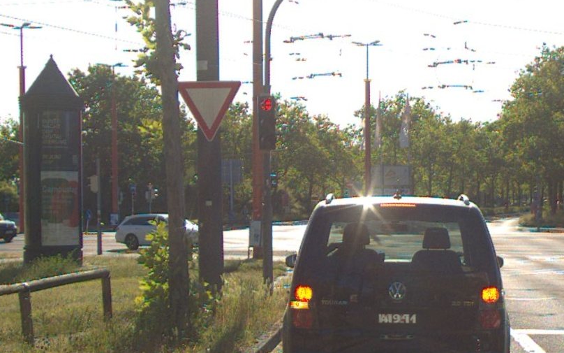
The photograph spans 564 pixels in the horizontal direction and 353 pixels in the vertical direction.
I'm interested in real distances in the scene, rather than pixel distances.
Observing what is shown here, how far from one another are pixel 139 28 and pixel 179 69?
28.8 inches

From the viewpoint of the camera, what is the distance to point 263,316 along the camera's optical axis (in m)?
13.8

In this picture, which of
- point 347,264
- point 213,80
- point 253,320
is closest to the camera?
point 347,264

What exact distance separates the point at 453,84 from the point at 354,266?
90.2 feet

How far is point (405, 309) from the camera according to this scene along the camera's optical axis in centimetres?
798

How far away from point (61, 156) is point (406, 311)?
23.8 metres

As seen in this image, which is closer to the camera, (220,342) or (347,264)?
(347,264)

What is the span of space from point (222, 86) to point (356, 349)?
23.8 ft

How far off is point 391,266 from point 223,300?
14.2ft

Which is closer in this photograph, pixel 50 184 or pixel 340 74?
pixel 50 184

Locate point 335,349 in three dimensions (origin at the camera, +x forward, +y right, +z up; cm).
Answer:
(797, 38, -116)

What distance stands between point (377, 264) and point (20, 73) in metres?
67.1

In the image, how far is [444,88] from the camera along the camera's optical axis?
36.6 m

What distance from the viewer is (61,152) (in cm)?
3074

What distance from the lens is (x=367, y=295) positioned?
25.9 feet

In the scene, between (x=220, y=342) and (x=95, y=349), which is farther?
(x=220, y=342)

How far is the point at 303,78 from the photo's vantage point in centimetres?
3353

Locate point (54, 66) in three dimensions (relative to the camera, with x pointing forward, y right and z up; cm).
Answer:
(3122, -607, 280)

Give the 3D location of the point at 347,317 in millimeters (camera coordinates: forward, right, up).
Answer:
(7912, 464, -941)

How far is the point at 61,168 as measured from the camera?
30.7 m

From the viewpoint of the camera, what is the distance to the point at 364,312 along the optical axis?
25.0ft

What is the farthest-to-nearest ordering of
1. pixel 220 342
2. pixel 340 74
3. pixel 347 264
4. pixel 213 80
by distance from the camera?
pixel 340 74, pixel 213 80, pixel 220 342, pixel 347 264

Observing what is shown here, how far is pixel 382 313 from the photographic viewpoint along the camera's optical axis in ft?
26.2
